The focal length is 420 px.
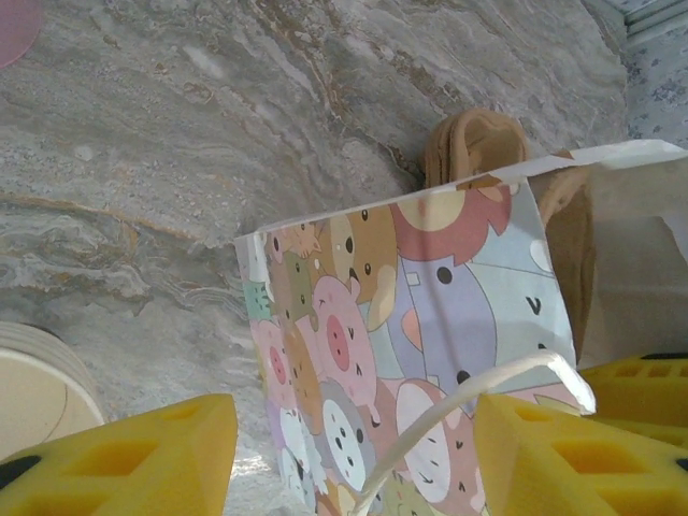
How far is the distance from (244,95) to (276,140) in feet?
0.143

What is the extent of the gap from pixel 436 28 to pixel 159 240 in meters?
0.371

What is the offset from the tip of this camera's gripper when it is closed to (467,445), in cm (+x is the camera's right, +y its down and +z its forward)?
(4.1, 3.3, 5.9)

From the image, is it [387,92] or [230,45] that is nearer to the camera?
[230,45]

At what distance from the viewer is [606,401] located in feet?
0.599

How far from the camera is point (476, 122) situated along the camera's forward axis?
38.2cm

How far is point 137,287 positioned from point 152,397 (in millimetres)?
80

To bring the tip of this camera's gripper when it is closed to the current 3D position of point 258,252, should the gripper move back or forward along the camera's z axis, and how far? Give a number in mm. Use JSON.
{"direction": "forward", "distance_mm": 207}

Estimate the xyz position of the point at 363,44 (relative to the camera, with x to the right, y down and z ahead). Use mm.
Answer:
(14, -209, 410)

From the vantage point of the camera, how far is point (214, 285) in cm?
32.9

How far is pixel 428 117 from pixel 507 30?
0.195 metres

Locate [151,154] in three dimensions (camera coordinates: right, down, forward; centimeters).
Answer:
(-14.5, -7.6, 30.7)

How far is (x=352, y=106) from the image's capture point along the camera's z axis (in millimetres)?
401

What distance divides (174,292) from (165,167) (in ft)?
0.308

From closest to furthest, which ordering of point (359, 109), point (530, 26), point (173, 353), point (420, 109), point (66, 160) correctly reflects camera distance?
point (66, 160)
point (173, 353)
point (359, 109)
point (420, 109)
point (530, 26)

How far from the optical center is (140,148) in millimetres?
303

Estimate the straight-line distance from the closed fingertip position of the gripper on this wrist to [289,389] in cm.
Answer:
21.4

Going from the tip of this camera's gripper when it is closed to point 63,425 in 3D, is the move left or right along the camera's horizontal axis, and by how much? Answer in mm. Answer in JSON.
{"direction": "left", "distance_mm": 147}

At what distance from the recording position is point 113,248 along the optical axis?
0.960 feet

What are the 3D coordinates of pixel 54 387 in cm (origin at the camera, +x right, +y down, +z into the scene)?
(-15.1, 6.6, 21.4)

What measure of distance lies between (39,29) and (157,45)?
0.071 m

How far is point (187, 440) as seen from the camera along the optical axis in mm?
69

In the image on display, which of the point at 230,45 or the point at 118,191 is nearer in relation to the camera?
the point at 118,191

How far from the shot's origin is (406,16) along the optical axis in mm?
441

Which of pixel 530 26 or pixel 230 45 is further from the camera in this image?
pixel 530 26

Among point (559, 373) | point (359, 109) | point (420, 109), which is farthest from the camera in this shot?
point (420, 109)

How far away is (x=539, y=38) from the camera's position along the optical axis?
0.563m
